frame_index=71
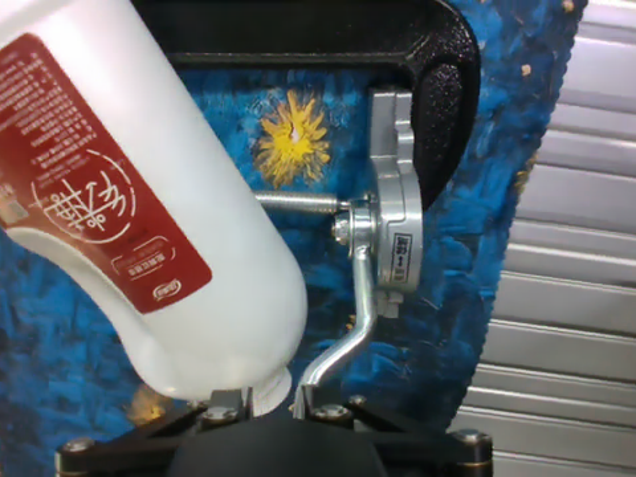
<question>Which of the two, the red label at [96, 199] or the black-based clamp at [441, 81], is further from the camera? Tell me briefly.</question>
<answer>Farther: the black-based clamp</answer>
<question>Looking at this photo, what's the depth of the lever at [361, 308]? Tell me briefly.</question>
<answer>Looks like 0.313 metres.</answer>
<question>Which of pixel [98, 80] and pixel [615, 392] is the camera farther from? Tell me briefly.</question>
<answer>The more distant is pixel [615, 392].</answer>
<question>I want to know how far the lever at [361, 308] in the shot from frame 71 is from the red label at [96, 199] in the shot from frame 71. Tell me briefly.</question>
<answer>About 0.142 metres apart.</answer>
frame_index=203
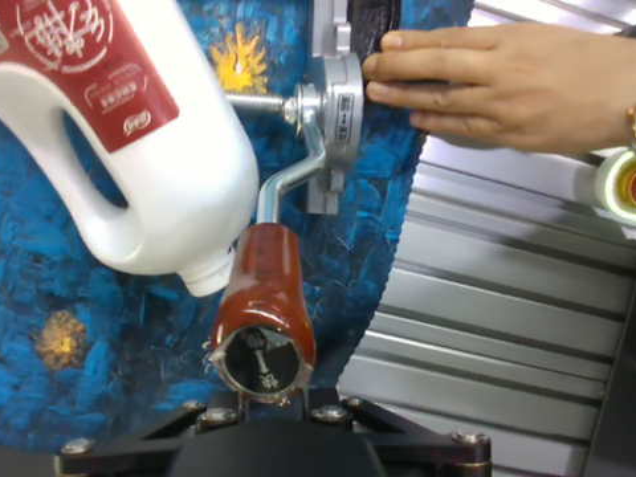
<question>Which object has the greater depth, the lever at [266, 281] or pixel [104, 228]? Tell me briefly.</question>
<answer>pixel [104, 228]</answer>
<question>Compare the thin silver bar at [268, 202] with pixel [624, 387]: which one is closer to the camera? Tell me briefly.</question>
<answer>The thin silver bar at [268, 202] is nearer.</answer>
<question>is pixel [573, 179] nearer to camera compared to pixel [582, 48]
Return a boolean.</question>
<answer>false</answer>
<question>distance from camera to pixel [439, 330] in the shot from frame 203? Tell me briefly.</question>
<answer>Maybe 0.507 metres.</answer>
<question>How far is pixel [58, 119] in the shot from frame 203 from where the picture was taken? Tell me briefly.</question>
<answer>Looks like 0.348 metres.</answer>
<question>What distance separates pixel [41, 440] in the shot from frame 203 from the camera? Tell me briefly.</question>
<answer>0.477 metres.</answer>
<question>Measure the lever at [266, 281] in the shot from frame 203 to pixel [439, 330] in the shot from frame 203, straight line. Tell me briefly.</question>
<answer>It's about 0.336 metres.</answer>
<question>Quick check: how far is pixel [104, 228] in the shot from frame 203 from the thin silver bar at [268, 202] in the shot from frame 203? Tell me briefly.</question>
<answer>I'd say 0.126 metres.</answer>
